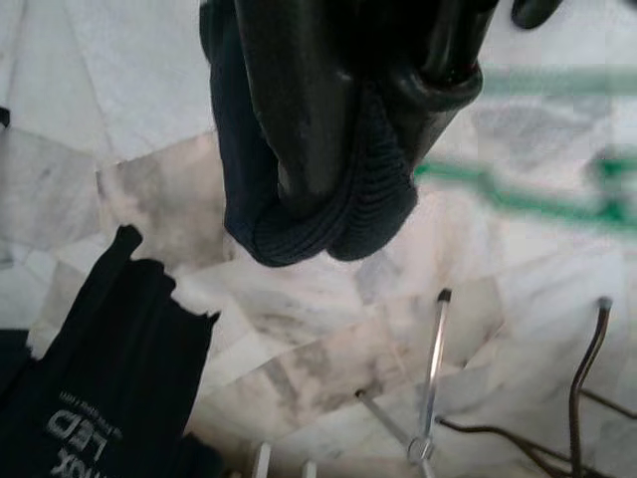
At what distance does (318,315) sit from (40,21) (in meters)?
0.82

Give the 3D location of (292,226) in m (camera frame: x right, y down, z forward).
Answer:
(-0.005, -0.004, 0.076)

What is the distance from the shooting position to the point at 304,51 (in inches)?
2.38

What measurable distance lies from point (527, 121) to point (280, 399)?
987mm

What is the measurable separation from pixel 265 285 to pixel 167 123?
1.387 ft

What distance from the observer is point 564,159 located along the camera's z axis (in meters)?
0.81

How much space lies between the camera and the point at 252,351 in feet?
3.60

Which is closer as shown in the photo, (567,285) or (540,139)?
(540,139)

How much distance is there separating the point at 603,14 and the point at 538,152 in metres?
0.25

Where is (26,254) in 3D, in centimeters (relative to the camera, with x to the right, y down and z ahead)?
(-72.8, 2.3, 98.0)

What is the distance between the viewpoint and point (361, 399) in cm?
112.3

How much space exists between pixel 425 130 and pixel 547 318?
1119 mm

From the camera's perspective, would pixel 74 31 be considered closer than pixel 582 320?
Yes

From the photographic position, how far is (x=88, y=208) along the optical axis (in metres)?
0.89

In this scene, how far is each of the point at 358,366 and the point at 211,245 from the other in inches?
20.91

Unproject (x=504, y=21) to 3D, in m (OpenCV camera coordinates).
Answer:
(0.313, -0.377, 0.662)

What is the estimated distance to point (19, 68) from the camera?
745 millimetres

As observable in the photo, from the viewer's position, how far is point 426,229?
879mm

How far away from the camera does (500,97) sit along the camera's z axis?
0.74m

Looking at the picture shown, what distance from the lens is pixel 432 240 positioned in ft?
2.93

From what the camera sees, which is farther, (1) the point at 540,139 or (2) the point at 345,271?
(2) the point at 345,271
